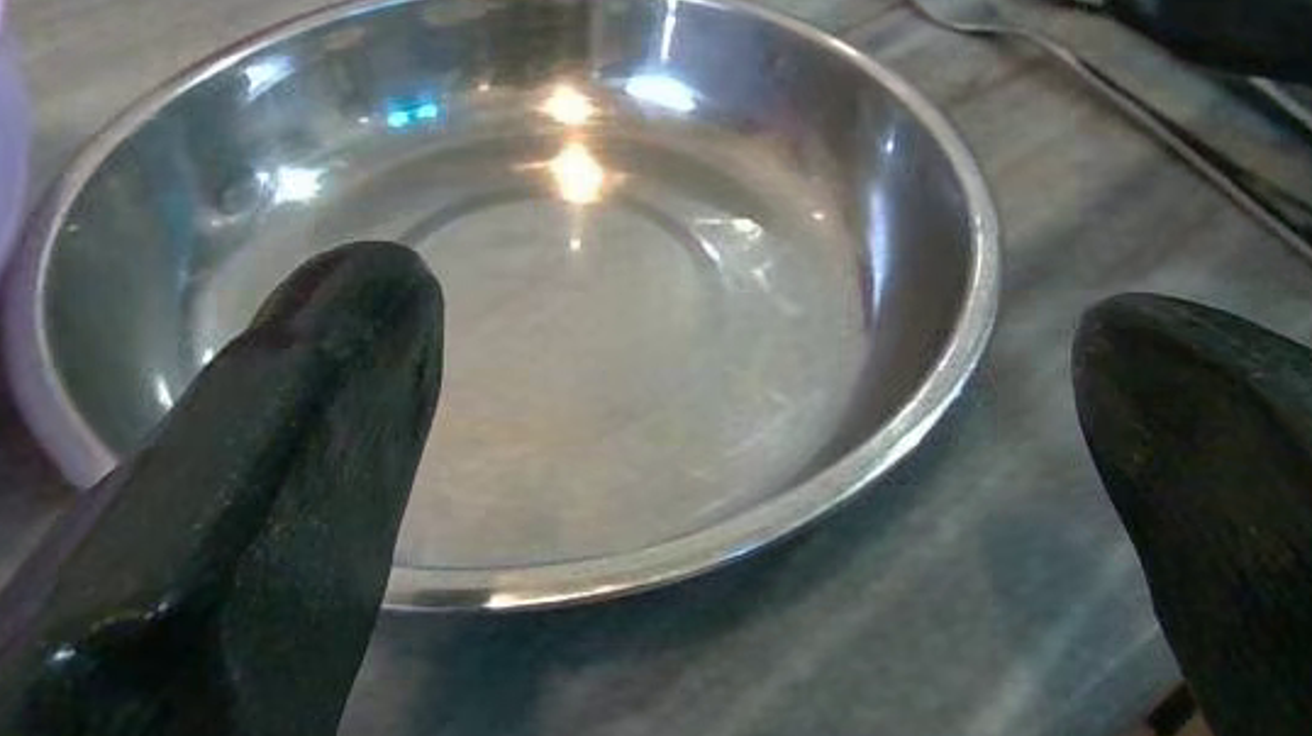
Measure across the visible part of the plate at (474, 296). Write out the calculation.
Real span ≈ 15.1 cm
Edges: (6, 328), (999, 262)
Span in the image = √((999 - 6)² + (328 - 262)²) = 995 px
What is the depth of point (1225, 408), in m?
0.076
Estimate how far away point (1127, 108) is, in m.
0.253
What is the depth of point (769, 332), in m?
0.186
